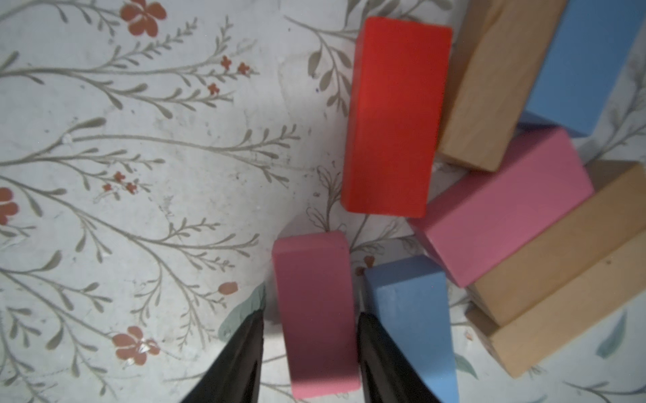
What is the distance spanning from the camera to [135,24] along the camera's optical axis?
0.082 meters

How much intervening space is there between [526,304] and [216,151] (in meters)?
0.139

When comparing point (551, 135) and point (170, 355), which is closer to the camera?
point (551, 135)

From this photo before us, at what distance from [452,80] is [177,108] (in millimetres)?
104

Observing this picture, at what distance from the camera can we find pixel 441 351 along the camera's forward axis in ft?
0.306

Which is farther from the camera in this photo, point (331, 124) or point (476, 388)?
point (476, 388)

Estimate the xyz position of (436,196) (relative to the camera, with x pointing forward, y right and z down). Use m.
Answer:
(0.097, 0.053, 0.000)

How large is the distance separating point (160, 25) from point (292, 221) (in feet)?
0.275

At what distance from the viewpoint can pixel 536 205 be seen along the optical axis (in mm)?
85

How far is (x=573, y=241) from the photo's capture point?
0.290 feet

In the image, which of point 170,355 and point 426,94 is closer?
point 426,94

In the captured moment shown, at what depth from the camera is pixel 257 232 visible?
3.79 inches

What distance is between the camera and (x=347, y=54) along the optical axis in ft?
0.286

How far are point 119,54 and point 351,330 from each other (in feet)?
0.427

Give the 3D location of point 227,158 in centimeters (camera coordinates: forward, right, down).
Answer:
(9.1, -3.4, -1.5)

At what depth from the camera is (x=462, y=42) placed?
0.084 metres

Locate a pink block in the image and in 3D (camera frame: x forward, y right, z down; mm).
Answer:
(315,296), at (85, 1, 35)

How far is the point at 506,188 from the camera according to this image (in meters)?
0.083
